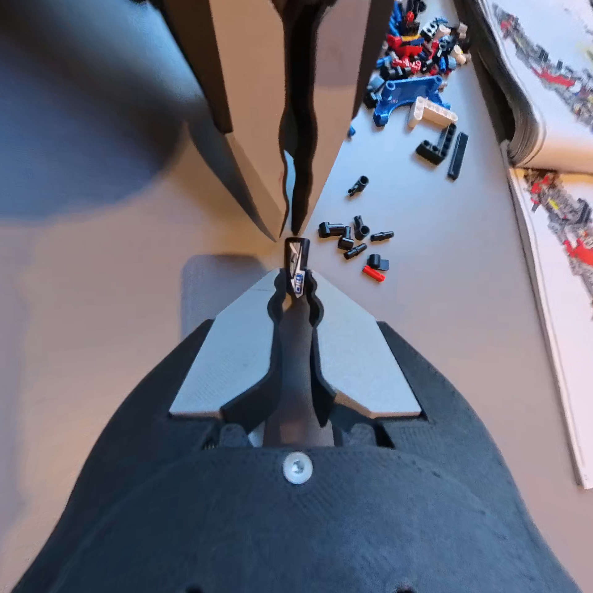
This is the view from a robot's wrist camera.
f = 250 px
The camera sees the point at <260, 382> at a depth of 71 millimetres.
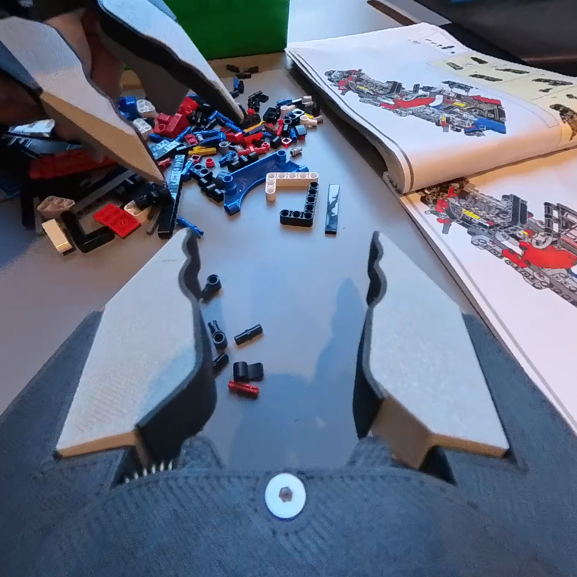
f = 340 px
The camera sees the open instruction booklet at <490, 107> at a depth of 257 millimetres.
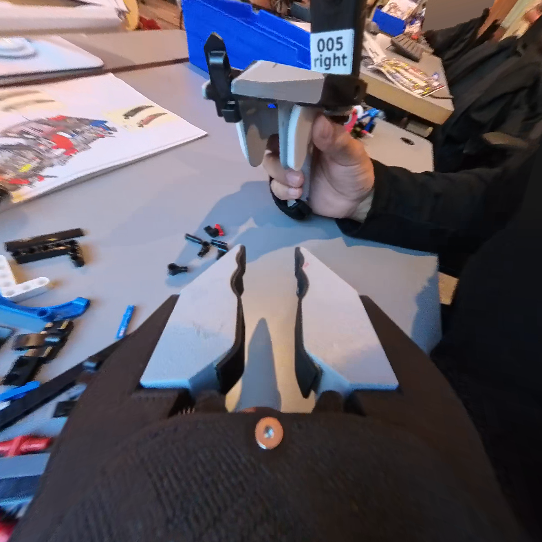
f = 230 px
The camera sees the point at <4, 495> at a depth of 105 millimetres.
